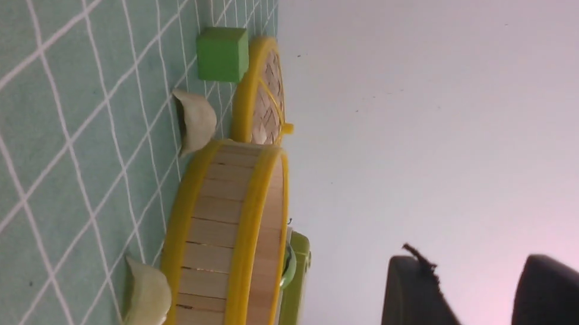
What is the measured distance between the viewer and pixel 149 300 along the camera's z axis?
359mm

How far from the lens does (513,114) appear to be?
805mm

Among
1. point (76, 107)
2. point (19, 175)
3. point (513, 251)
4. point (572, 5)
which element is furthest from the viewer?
point (513, 251)

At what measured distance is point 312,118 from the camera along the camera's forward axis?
0.854 meters

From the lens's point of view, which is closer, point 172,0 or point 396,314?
point 396,314

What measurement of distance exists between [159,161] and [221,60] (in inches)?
4.25

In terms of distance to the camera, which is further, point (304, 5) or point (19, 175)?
point (304, 5)

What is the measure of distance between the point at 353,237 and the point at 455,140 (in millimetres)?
251

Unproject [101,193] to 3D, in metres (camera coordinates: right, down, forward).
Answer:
(-0.108, 0.018, 0.306)

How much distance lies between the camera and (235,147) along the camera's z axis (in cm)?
46.1

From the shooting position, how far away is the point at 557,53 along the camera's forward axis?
0.750 m

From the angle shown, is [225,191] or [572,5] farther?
[572,5]

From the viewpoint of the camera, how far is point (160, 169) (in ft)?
1.303

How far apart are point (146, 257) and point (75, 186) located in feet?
0.410

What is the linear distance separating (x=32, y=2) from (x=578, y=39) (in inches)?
28.27

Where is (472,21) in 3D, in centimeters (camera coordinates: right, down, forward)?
(24.8, -19.2, 74.2)

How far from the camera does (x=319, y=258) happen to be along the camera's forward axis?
39.32 inches

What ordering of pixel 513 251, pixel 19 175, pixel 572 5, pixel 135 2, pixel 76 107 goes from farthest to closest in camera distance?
pixel 513 251, pixel 572 5, pixel 135 2, pixel 76 107, pixel 19 175

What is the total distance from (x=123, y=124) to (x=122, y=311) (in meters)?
0.128

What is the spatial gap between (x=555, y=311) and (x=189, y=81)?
0.373 metres

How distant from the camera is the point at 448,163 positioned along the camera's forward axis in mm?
862

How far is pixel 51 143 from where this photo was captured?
248 millimetres

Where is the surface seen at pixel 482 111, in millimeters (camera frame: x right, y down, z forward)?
(285, -75, 810)
